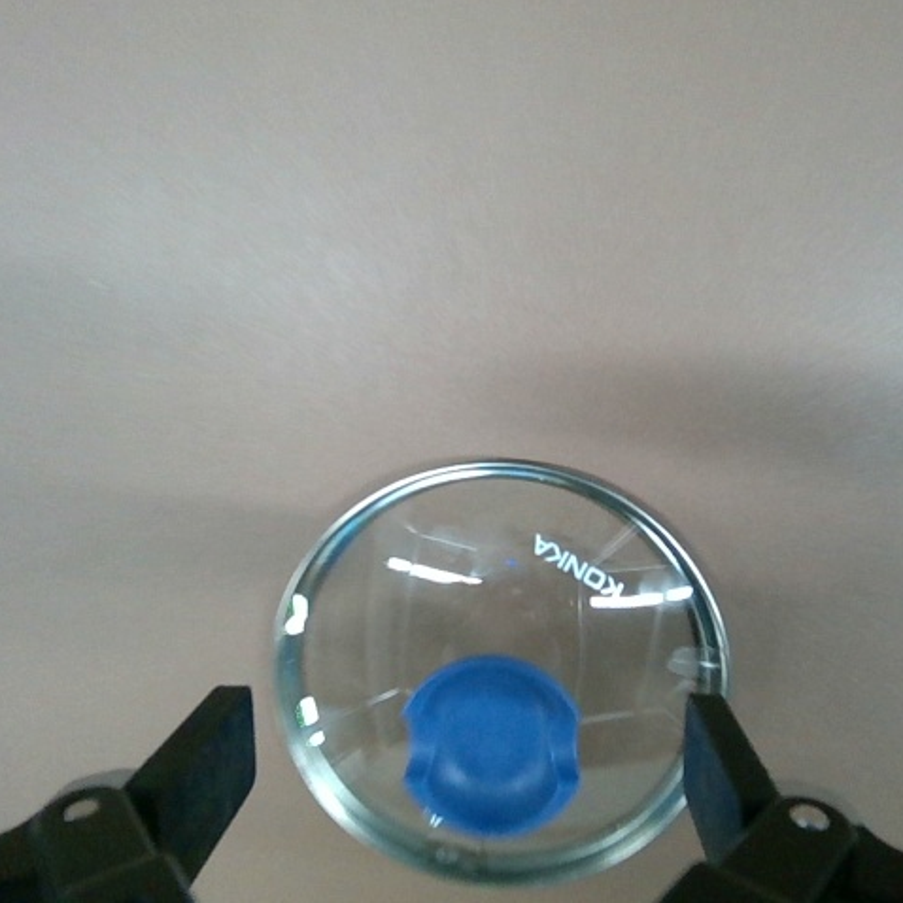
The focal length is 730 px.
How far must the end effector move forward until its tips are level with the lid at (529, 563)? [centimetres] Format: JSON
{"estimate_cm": 11.2}
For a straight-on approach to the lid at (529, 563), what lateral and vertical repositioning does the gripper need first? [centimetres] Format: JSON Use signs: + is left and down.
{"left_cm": -1.5, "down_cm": -1.3}
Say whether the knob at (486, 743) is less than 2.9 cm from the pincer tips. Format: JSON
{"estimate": false}
